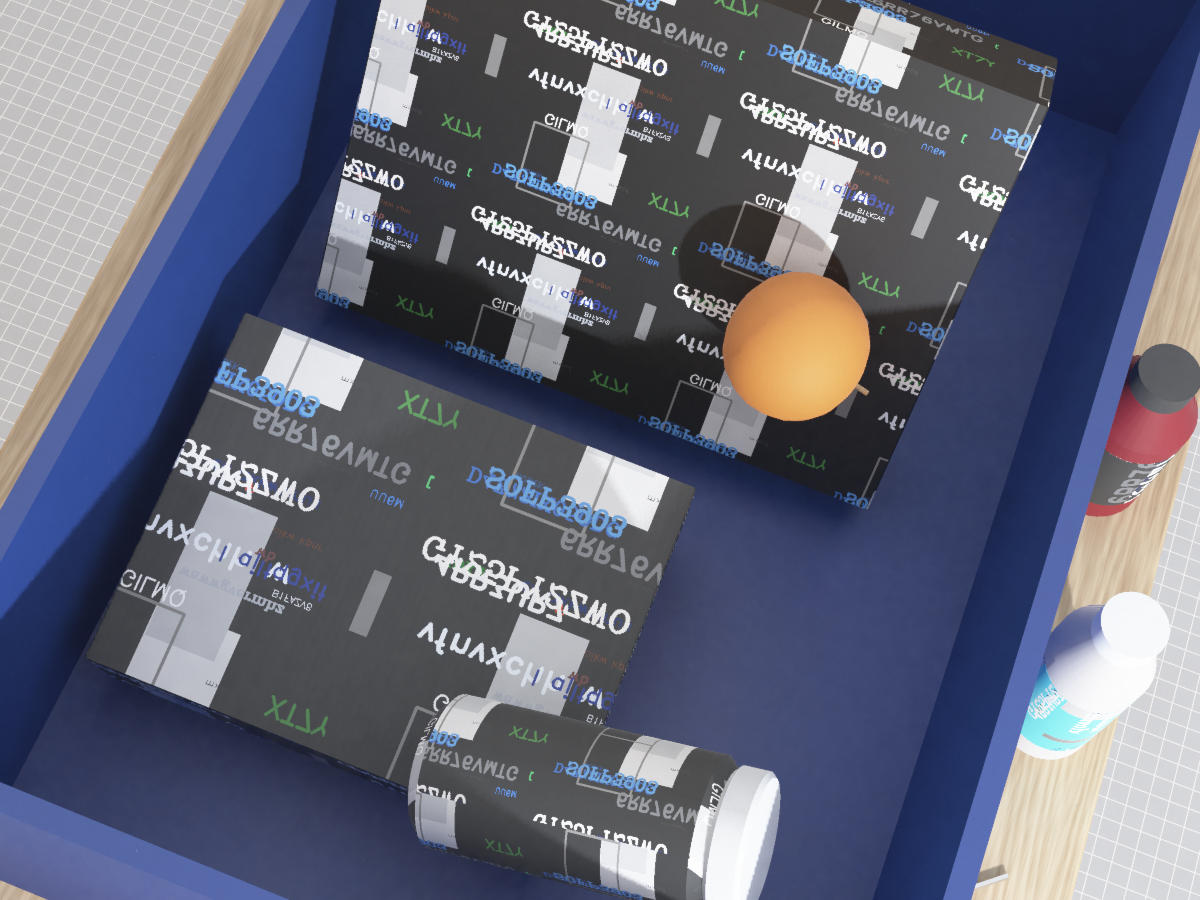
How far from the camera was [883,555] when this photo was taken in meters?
0.995

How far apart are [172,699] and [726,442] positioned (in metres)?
0.286

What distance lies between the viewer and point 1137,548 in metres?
1.014

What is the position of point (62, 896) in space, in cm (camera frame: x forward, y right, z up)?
(86.4, -23.0, -19.1)

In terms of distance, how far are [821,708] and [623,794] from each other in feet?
0.666

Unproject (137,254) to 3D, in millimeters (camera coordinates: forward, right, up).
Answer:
(1024, -235, 99)

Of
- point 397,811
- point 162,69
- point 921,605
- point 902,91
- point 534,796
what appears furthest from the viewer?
point 162,69

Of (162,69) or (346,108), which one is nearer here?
(346,108)

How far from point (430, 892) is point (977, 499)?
0.335 m

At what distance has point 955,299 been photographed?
2.959 feet

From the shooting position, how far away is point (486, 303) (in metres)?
0.967

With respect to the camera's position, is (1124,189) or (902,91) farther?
(1124,189)

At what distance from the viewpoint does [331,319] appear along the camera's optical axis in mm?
1017

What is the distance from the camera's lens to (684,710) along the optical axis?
95.2 centimetres

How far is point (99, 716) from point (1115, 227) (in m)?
0.534

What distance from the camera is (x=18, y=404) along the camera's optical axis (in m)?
1.773

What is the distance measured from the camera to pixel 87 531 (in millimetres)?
869
